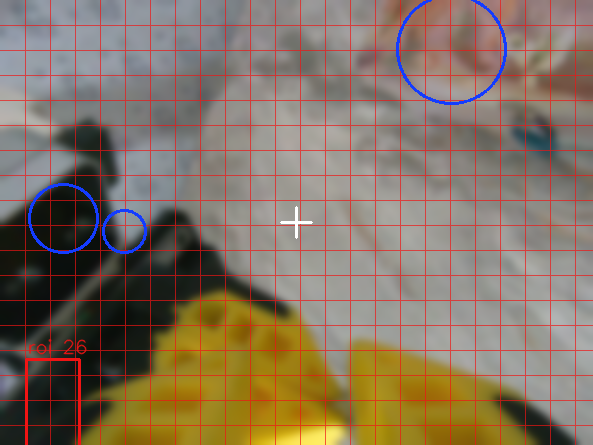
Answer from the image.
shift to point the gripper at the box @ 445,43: 9.3 cm to the right, then 7.8 cm up
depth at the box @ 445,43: 22.7 cm
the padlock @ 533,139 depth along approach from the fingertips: 15.6 cm
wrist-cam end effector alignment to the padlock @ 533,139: 14.8 cm to the right, then 2.3 cm up
